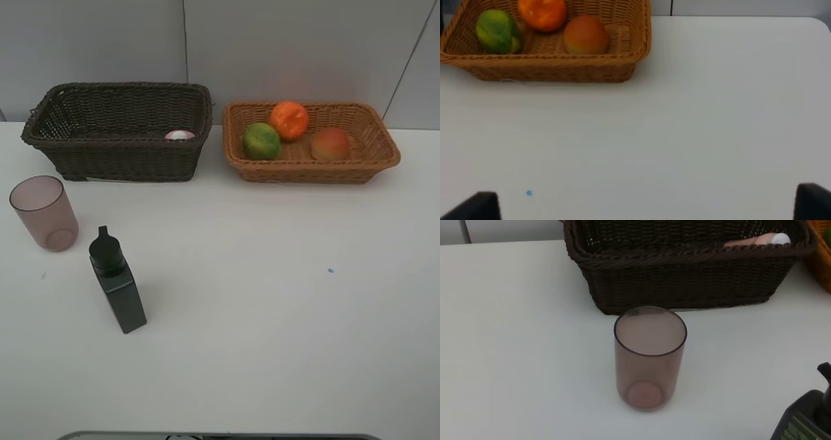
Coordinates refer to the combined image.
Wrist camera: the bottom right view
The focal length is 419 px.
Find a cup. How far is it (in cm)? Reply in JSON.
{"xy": [649, 360], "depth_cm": 38.0}
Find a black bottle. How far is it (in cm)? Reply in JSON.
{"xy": [810, 433], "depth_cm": 33.5}
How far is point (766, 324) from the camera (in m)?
0.552
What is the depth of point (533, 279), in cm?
60.0
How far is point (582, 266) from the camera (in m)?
0.476
